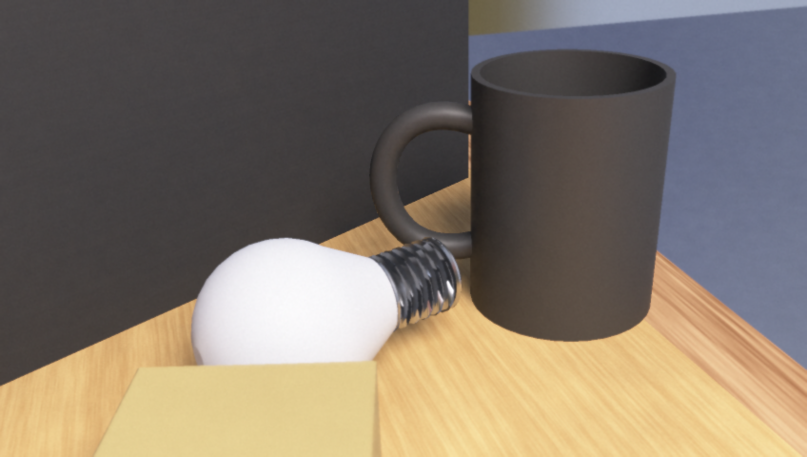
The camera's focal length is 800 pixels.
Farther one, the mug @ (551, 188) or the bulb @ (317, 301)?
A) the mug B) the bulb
A
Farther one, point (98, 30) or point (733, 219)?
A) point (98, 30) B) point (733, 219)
B
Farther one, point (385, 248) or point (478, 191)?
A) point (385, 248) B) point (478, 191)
A
